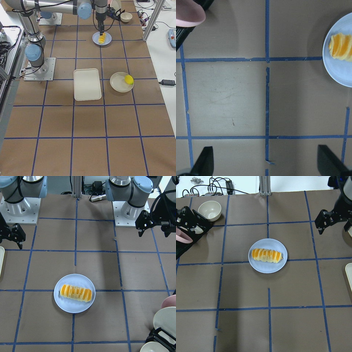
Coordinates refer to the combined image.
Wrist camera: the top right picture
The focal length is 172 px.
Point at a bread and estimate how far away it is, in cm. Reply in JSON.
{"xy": [350, 47], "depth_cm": 44.9}
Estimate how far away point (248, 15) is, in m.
0.454
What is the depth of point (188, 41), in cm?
47.2
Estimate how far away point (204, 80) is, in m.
0.499
